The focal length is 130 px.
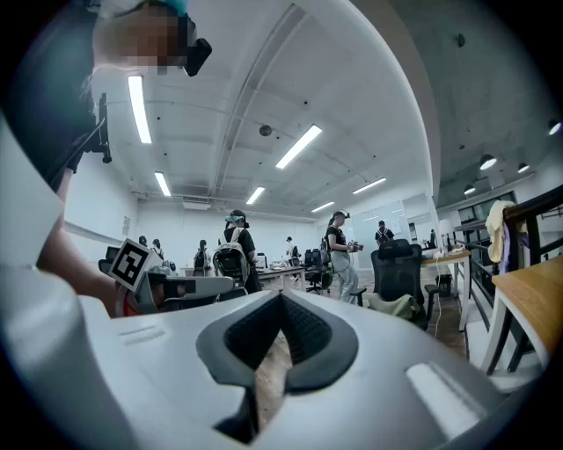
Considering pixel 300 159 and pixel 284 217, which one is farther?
pixel 284 217

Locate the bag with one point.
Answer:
(394, 306)

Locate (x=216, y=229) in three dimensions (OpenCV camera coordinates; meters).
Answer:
(-2.471, 0.172, 4.741)

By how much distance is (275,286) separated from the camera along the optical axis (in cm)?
387.7

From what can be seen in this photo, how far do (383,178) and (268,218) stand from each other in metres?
4.590

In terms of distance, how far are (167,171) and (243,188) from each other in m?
2.663

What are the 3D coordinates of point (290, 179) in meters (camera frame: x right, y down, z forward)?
(0.323, -1.688, 4.751)

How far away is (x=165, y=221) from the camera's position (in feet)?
12.653

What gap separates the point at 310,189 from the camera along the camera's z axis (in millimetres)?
5616

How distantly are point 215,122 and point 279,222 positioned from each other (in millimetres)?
4583

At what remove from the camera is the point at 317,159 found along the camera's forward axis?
3.753 metres

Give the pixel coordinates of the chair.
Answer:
[401, 264]

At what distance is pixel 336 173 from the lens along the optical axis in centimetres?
456.3

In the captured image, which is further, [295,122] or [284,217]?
[284,217]

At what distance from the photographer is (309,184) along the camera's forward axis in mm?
5194

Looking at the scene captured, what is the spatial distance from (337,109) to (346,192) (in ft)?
13.321

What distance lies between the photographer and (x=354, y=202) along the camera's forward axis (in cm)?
539.8

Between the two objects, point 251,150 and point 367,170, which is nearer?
point 251,150

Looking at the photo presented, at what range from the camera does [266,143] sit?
2999mm
